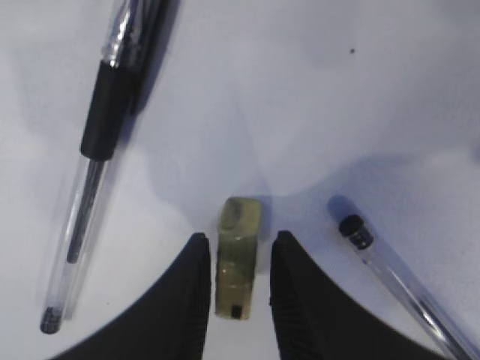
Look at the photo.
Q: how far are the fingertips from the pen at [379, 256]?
1.9 inches.

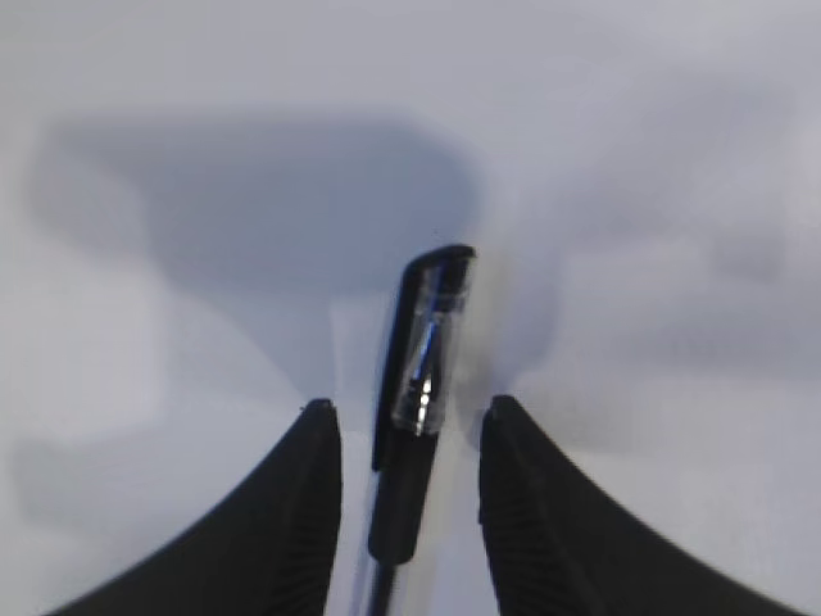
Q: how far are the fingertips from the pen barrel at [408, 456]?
0.3 inches.

